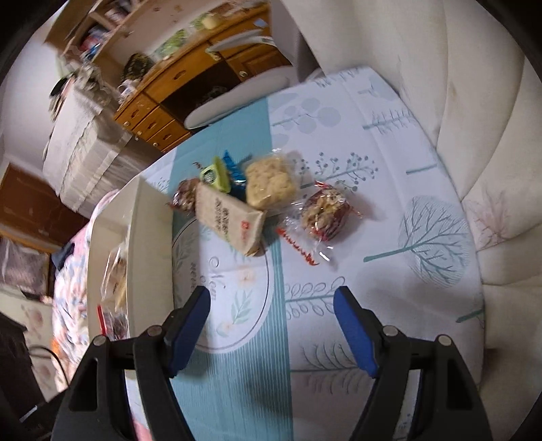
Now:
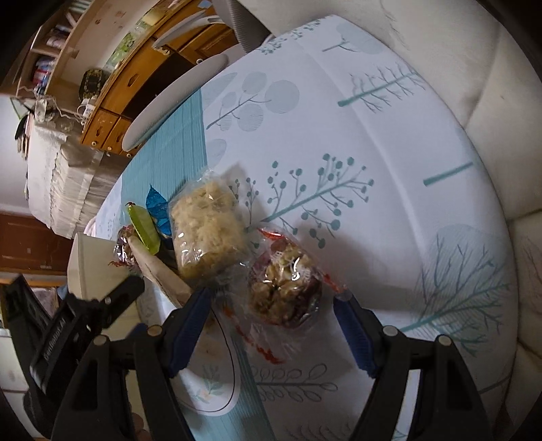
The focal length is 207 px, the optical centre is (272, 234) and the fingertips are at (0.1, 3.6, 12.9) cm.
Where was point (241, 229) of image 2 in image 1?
[297, 185]
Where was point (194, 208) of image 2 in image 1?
[268, 167]
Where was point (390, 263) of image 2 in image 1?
[386, 211]
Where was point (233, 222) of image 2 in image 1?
[293, 179]
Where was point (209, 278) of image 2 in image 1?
[272, 209]
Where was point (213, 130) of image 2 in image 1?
[278, 128]
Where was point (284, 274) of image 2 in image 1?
[329, 201]
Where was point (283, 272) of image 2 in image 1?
[329, 199]
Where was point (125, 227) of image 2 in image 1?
[187, 180]
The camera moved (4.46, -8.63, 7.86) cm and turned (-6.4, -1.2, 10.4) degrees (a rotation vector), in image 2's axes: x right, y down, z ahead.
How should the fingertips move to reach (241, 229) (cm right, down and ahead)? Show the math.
In image 1: (297, 185)
Lens distortion: small
Without the rotation = (297, 185) rotated by (6.4, 1.2, -10.4) degrees = (291, 155)
Parallax in y = 155 - 229 = -74 px
Pixels from centre = 155 - 234 = -79 px
Depth = (focal length * move down - pixels from centre * move ahead) / parallax = (207 * (-8.63) - (-79) * 7.86) / (-74) = (-1786.41 - (-620.94)) / (-74) = -1165.47 / (-74) = 15.7 cm
Right of the camera = (x - centre x) * depth / focal length = (241 - 272) * 15.7 / 207 = -2.4 cm
Down from the camera = (y - centre y) * depth / focal length = (229 - 234) * 15.7 / 207 = -0.4 cm
From the fingertips = (right, down, depth) - fingertips = (-2.4, -0.4, 15.7) - (0.1, 3.6, 12.9) = (-2.5, -4.0, 2.8) cm
Between the fingers? no
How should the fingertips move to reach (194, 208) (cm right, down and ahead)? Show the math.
In image 1: (268, 167)
Lens distortion: small
Without the rotation = (268, 167) rotated by (6.4, 1.2, -10.4) degrees = (258, 142)
Parallax in y = 142 - 208 = -66 px
Pixels from centre = 142 - 234 = -92 px
Depth = (focal length * move down - pixels from centre * move ahead) / parallax = (207 * (-8.63) - (-92) * 7.86) / (-66) = (-1786.41 - (-723.12)) / (-66) = -1063.29 / (-66) = 16.1 cm
Right of the camera ≈ -6.4 cm
Down from the camera ≈ -2.1 cm
From the fingertips = (right, down, depth) - fingertips = (-6.4, -2.1, 16.1) - (0.1, 3.6, 12.9) = (-6.5, -5.7, 3.2) cm
Between the fingers? no
